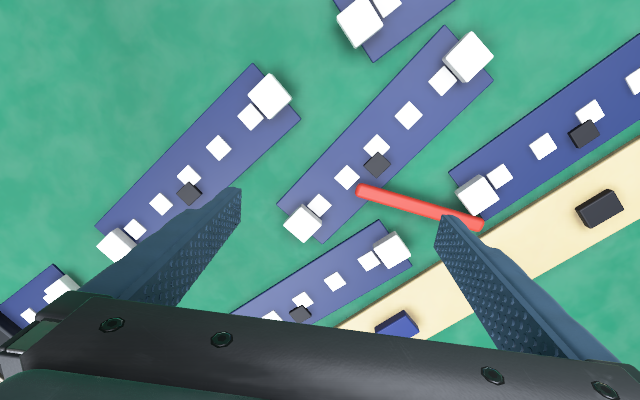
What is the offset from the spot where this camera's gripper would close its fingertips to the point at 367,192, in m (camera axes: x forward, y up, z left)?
(0.162, 0.021, -0.043)

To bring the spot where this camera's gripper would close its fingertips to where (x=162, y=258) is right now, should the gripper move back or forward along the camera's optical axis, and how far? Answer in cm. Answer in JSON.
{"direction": "back", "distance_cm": 9.2}

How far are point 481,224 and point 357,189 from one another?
15.3 cm

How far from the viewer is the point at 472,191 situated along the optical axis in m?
0.360

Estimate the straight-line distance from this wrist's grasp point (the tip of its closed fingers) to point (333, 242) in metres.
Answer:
0.208

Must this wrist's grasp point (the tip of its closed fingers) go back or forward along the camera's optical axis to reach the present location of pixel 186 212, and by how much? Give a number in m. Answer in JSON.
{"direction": "back", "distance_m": 0.051}

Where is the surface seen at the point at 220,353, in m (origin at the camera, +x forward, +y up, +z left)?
(0.065, -0.031, 0.020)

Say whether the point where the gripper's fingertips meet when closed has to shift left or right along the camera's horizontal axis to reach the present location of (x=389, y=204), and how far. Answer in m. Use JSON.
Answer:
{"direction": "right", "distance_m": 0.070}

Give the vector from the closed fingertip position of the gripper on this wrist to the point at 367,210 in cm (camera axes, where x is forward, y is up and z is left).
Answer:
(18.7, -0.1, -4.7)

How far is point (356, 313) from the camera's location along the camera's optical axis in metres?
0.438

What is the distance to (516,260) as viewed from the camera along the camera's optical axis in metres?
0.394

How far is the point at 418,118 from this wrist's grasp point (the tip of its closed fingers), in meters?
0.199

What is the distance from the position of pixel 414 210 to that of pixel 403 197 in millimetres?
21

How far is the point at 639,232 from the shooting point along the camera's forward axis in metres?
0.385

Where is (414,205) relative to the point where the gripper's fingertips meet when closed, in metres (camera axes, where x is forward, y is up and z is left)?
(0.164, 0.005, -0.099)

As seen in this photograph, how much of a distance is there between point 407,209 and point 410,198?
13 millimetres

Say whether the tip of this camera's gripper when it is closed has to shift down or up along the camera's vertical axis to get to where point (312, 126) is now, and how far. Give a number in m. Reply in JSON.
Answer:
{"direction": "up", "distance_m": 0.097}

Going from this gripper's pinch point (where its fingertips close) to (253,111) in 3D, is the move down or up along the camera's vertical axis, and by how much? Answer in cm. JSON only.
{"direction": "up", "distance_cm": 11.2}

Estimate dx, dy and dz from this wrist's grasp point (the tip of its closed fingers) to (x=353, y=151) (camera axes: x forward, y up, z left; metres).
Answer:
(0.160, 0.068, -0.027)

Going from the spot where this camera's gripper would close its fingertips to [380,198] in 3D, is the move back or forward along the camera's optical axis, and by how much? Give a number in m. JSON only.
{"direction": "forward", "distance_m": 0.164}
